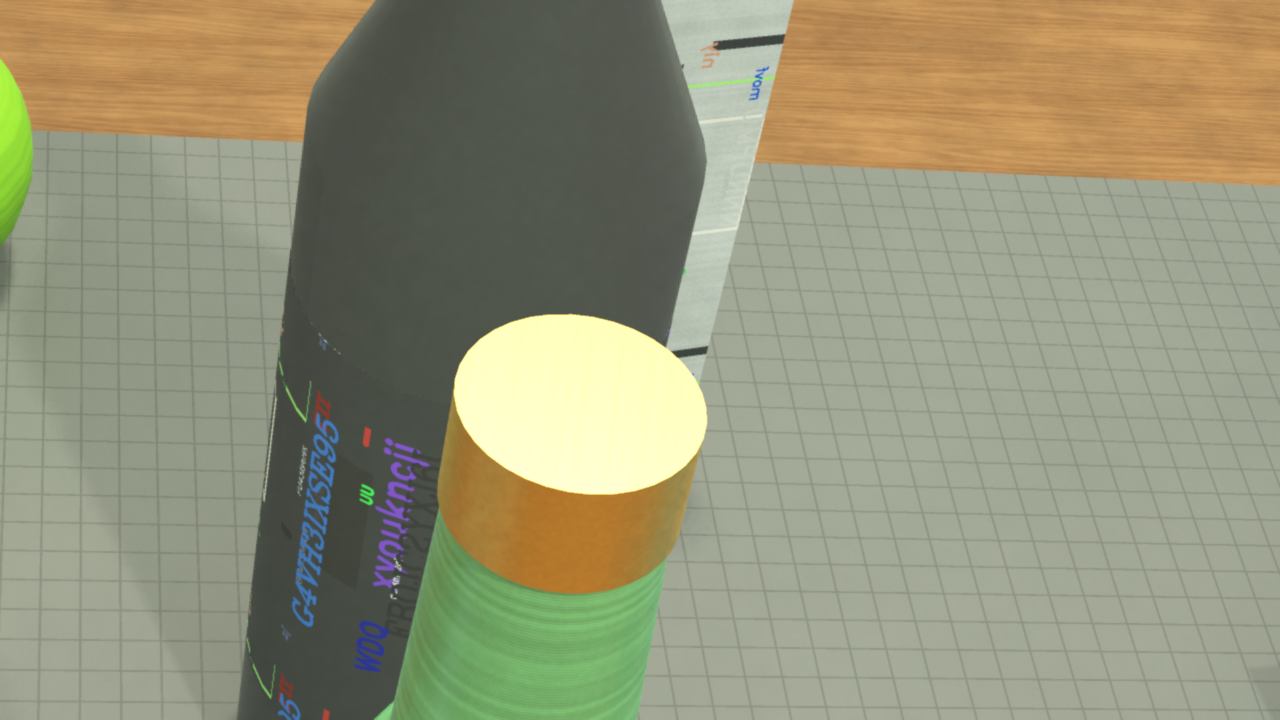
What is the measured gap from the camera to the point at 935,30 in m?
2.233

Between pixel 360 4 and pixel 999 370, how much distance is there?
1366 mm

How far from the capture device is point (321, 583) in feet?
2.026

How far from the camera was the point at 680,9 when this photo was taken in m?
0.678

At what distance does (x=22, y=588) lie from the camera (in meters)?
0.719

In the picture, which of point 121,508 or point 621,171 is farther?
point 121,508

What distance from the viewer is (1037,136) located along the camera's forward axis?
2.160 meters

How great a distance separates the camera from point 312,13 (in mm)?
2126

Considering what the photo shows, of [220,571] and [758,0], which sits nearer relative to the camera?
[758,0]

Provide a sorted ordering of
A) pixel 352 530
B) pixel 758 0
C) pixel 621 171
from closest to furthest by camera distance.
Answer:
pixel 621 171 < pixel 352 530 < pixel 758 0

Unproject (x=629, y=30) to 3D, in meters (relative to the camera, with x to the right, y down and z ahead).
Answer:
(-0.002, -0.058, 0.542)

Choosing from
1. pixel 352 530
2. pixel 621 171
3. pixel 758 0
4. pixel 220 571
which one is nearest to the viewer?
pixel 621 171

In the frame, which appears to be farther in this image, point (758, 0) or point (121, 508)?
point (121, 508)

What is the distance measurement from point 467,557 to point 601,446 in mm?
23

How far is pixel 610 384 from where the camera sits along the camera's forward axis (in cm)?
36.2

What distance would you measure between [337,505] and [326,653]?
0.043m

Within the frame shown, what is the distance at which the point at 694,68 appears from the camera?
0.692 m

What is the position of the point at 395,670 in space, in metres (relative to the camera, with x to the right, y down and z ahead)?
(-0.050, 0.063, 0.624)

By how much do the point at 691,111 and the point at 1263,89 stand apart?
5.714 ft

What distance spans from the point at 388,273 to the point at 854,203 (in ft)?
1.105

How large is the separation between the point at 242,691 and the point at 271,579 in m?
0.050

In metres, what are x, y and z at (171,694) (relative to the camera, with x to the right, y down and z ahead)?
(-0.108, 0.077, 0.704)

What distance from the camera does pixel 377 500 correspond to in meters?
0.594
